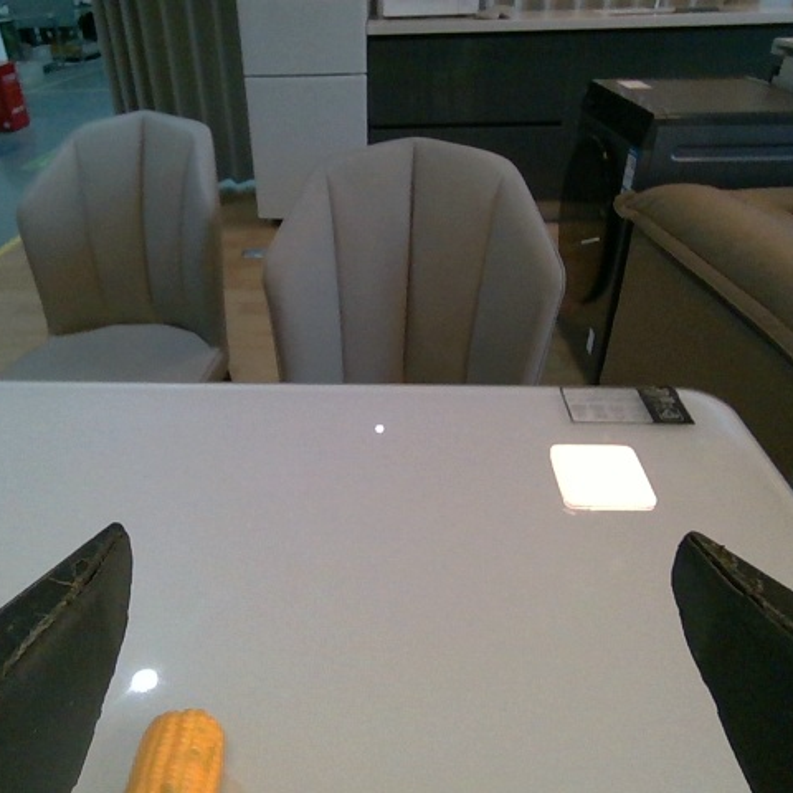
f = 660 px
I need to move sideways to line up with the corn, and the move is 4.1 in to the left.
Moving straight along its axis, the tool tip reaches the level of the corn after 5.7 in.
